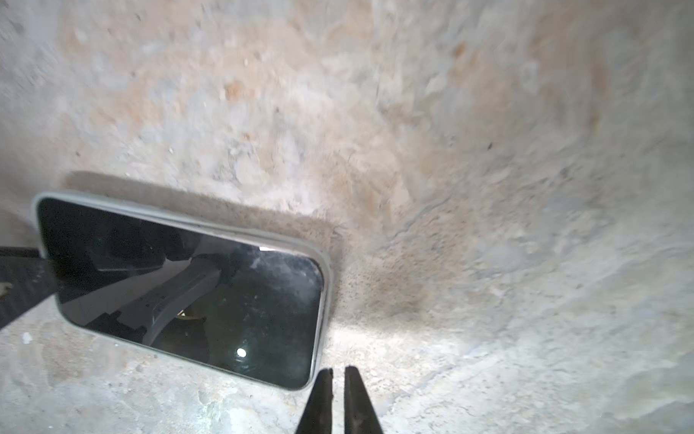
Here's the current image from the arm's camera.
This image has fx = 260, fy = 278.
Is it the case that point (148, 333) is closer to the camera than point (501, 74)? Write 1 for yes and 0 for no.
0
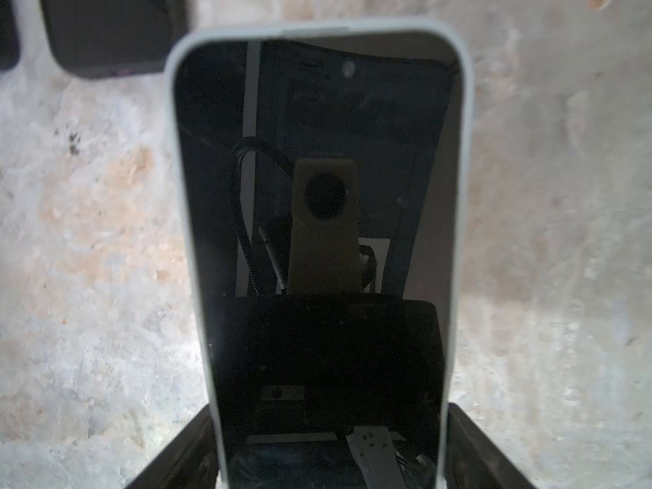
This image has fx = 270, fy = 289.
Is it the case that point (70, 197) is closer to the camera than point (648, 367)? Write 1 for yes and 0 for no.
0
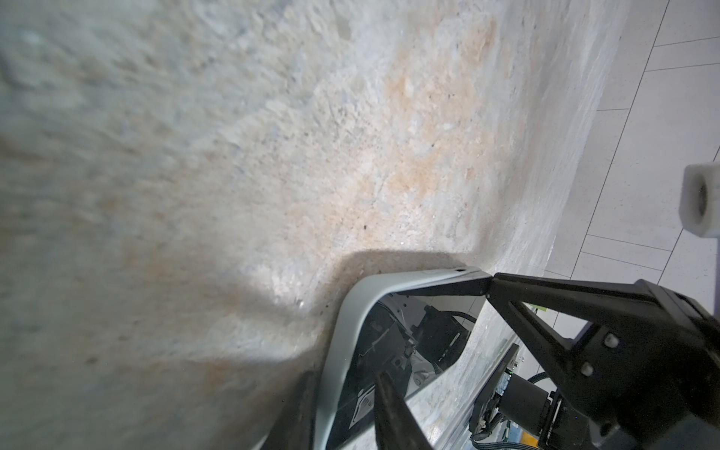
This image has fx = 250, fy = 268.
Is it the case that point (417, 213) is closer to the camera than point (175, 422)? Write 1 for yes and 0 for no.
0
